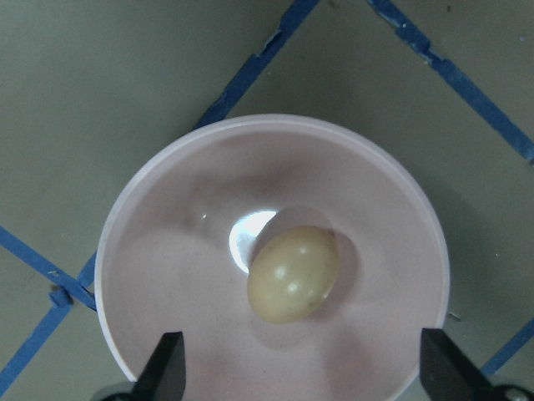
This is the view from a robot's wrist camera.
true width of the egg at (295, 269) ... 4.6 centimetres
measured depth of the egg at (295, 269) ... 19.2 centimetres
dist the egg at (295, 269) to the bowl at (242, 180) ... 5.5 centimetres
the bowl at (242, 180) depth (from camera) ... 20.7 centimetres
